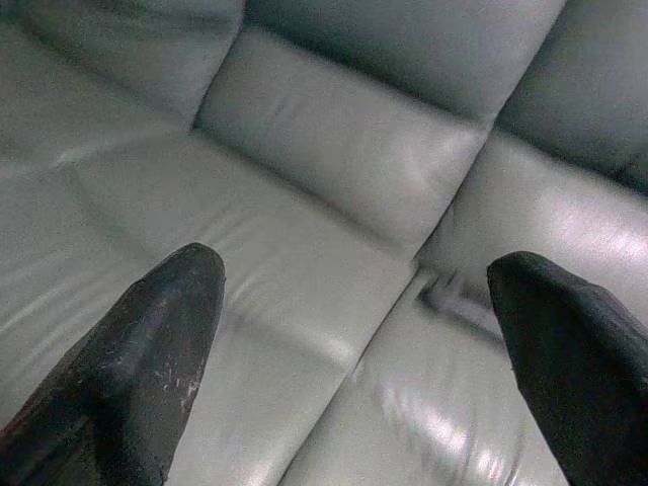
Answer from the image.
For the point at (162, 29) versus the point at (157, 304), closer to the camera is the point at (157, 304).
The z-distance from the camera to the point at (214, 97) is 33.6 inches.
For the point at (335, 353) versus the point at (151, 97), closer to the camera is the point at (335, 353).
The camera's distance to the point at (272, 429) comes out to 16.5 inches.
